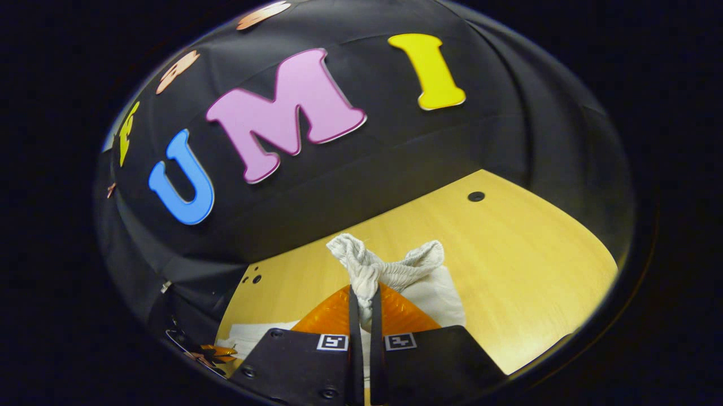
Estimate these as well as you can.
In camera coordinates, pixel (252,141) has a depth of 0.319 meters.
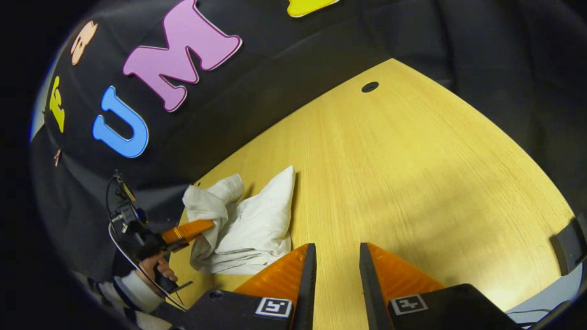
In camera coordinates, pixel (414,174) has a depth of 0.231 meters.
